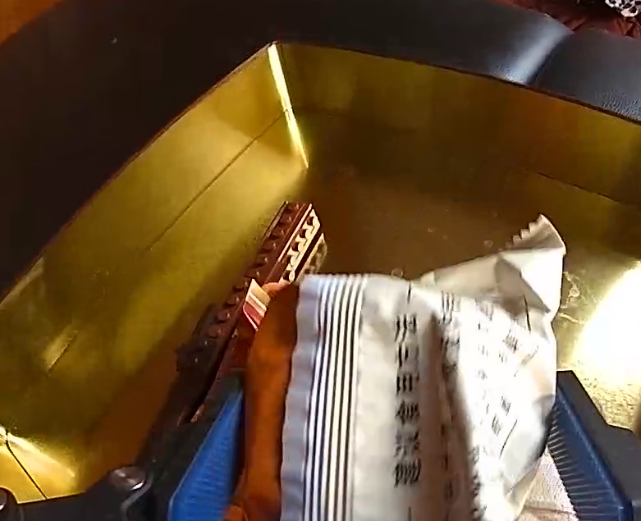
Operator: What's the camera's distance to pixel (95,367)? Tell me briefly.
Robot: Roughly 23.3cm from the viewpoint.
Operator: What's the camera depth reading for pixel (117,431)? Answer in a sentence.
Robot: It's roughly 21.5cm from the lens.
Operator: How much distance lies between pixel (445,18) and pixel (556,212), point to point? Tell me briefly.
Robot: ~24.0cm
